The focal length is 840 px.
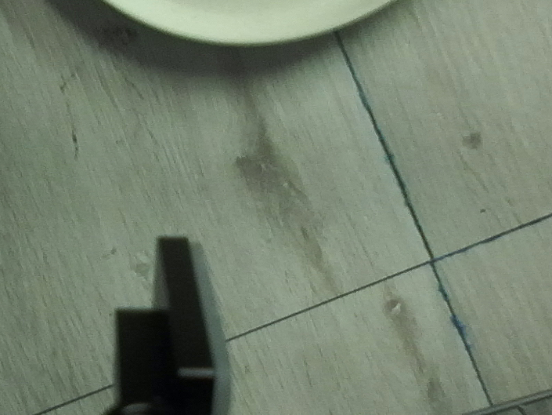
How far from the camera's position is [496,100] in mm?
455

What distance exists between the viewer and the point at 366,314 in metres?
0.465

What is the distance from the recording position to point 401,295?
464mm

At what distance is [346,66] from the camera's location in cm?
45.3

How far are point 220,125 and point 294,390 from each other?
14.9 centimetres

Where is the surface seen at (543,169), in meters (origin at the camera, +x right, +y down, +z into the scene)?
(0.129, -0.018, 0.458)

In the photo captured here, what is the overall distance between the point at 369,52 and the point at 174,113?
103 mm

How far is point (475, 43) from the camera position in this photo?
1.482 feet

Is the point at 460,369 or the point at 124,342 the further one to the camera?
the point at 460,369

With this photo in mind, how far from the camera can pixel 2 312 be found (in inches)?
18.31

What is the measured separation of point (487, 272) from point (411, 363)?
0.198 ft

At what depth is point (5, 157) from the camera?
45.8cm

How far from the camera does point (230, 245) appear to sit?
46.2 cm

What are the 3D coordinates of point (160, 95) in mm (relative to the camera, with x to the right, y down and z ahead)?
(-62, -60, 455)

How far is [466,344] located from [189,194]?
16.4cm

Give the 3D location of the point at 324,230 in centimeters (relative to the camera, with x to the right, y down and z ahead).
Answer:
(2.4, 1.2, 46.1)

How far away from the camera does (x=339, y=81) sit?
1.490 ft

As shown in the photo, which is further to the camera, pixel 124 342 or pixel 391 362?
pixel 391 362

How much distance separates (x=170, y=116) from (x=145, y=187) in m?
0.040

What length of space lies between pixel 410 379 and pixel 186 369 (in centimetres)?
37.4

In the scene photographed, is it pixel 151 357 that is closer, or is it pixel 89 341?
pixel 151 357
